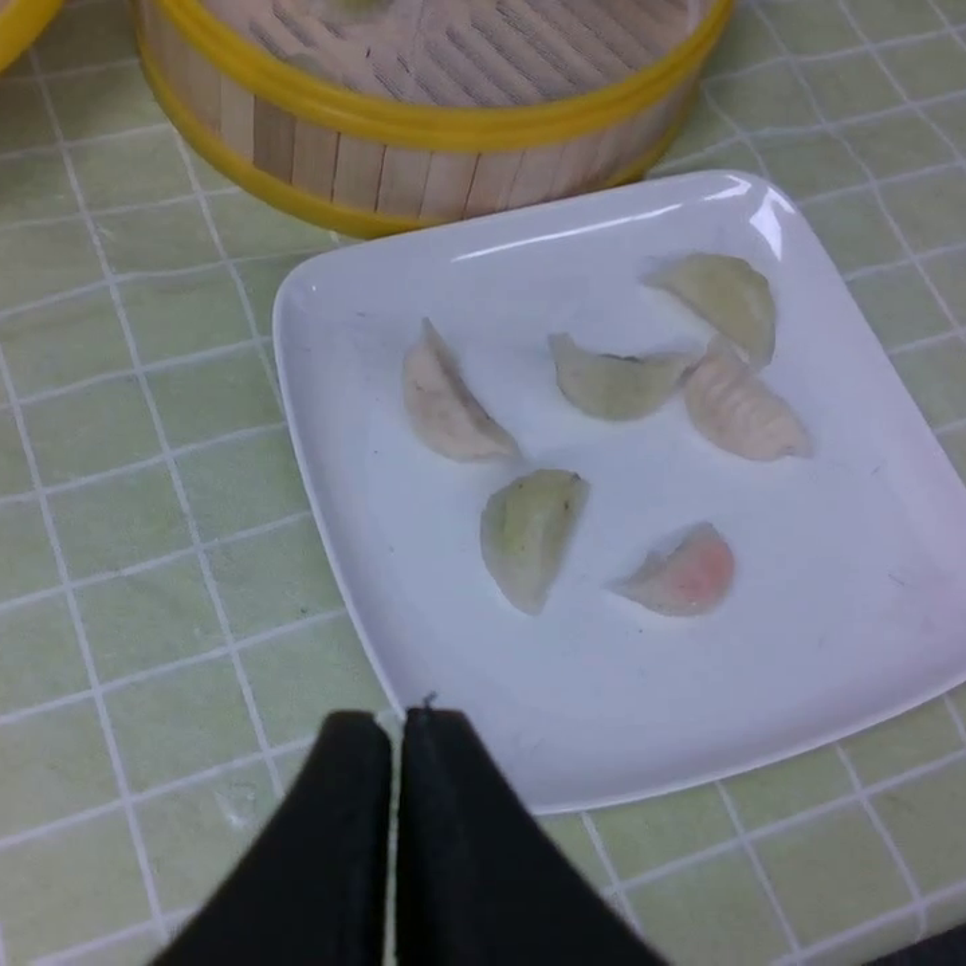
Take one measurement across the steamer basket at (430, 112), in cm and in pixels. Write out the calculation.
Actual span ≈ 21.5 cm
Opposite edges: (171, 118), (683, 118)
Span in pixels = 683 - 171 = 512 px
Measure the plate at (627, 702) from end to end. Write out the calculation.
Actual span ≈ 23.2 cm
Opposite edges: (334, 573), (909, 398)
Span in pixels = sqrt((909 - 334)^2 + (573 - 398)^2) = 601 px
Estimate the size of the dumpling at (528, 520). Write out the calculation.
Actual span ≈ 4.8 cm
Opposite edges: (501, 590), (549, 468)
Span in pixels = sqrt((549 - 501)^2 + (590 - 468)^2) = 131 px
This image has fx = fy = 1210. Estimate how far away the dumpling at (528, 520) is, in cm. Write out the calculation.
Depth = focal length * actual span / span in pixels = 1210 * 4.8 / 131 = 44.3 cm
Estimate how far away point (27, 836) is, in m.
0.387
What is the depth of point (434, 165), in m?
0.463
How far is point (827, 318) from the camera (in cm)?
48.2
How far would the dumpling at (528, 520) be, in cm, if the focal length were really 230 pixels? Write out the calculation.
Depth = focal length * actual span / span in pixels = 230 * 4.8 / 131 = 8.4 cm
